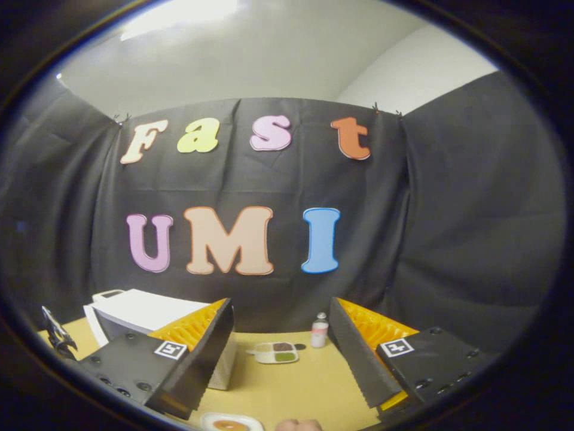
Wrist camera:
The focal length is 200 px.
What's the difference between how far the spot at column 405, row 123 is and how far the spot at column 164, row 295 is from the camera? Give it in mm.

The spot at column 405, row 123 is more remote from the camera than the spot at column 164, row 295 by 153 mm.

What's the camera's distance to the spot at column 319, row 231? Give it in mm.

In this image, the depth of the spot at column 319, row 231 is roughly 830 mm.

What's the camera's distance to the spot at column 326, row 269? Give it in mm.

The estimated depth of the spot at column 326, row 269 from the camera is 821 mm.

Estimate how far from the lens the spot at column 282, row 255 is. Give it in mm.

Relative to the camera, the spot at column 282, row 255 sits at a depth of 800 mm.

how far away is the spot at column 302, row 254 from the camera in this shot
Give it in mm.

The estimated depth of the spot at column 302, row 254 from the camera is 815 mm.

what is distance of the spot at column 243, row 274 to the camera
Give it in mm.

Relative to the camera, the spot at column 243, row 274 sits at a depth of 769 mm.

